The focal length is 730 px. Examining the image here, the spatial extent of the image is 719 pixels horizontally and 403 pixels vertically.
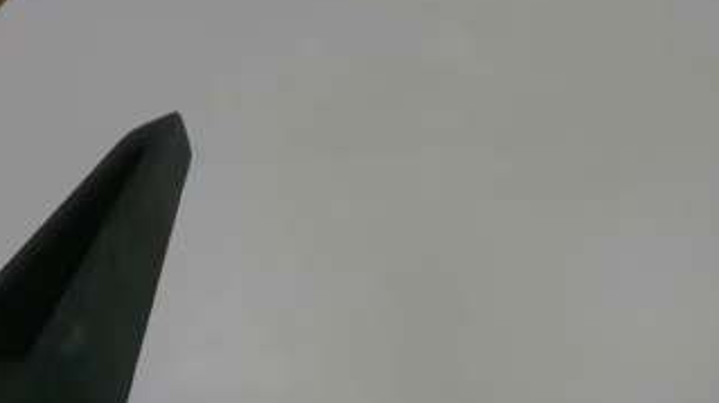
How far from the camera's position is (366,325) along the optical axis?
10.67 inches

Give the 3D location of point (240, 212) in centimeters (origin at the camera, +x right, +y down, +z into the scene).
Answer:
(-5.0, 0.5, 31.5)

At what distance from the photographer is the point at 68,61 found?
1.307 feet

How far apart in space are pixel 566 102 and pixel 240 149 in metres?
0.160

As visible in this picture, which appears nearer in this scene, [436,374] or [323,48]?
[436,374]

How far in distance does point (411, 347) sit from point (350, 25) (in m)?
0.212

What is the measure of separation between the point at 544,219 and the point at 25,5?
334mm

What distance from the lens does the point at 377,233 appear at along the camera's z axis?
30.2cm

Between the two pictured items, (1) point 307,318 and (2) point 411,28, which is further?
(2) point 411,28

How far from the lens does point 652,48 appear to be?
1.252ft

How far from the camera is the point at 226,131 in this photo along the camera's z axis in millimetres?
351

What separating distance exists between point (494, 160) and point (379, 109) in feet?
0.215

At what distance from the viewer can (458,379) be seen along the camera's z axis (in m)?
0.254

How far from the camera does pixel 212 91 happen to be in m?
0.375

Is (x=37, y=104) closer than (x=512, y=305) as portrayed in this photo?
No

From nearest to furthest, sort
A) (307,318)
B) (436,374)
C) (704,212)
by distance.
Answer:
1. (436,374)
2. (307,318)
3. (704,212)

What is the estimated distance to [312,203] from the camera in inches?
12.42

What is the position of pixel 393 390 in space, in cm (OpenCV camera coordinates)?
(1.2, 6.5, 25.2)

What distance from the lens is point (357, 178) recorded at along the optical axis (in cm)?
32.5

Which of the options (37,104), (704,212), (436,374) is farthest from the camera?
(37,104)

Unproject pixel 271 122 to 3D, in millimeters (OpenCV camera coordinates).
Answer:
(-42, -38, 355)

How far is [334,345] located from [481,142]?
124 mm

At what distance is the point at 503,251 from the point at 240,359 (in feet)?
0.360
